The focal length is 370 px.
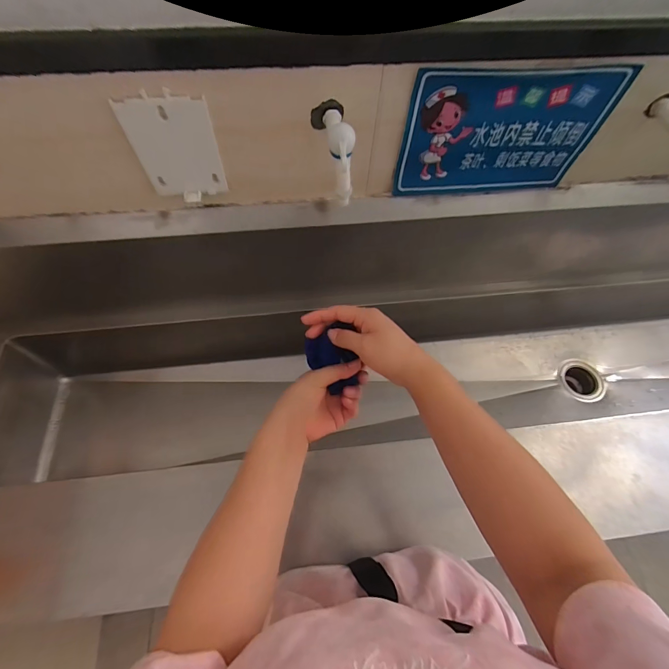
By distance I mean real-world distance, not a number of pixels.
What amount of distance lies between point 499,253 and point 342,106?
1.679ft

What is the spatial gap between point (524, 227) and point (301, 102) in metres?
0.547

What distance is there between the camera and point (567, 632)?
25.6 cm

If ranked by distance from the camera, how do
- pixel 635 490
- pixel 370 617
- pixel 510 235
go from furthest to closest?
pixel 510 235, pixel 635 490, pixel 370 617

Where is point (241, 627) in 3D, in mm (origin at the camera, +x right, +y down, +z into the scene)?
(-78, 244, 306)

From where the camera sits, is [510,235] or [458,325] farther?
[458,325]

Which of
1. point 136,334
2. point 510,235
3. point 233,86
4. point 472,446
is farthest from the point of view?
point 136,334

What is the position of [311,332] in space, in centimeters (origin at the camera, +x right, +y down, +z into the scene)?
(-2.7, -0.3, 44.6)

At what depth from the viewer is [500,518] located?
33.5cm

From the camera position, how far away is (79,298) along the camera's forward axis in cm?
85.4

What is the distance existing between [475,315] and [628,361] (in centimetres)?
63.4

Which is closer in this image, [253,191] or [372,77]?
[372,77]

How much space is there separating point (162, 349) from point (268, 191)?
2.324ft

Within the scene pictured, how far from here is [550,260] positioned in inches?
33.67

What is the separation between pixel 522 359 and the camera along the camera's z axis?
1020 millimetres

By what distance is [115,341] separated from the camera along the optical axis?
1.014 m

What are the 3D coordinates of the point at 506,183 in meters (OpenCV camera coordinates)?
(0.304, -0.268, 0.647)

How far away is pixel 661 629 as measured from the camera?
9.18 inches

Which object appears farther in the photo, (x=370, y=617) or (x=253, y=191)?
(x=253, y=191)

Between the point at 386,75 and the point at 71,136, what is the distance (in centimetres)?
50.1

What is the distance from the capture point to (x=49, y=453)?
2.759 ft

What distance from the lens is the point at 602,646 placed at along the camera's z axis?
23.7 centimetres

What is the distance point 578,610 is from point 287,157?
596mm
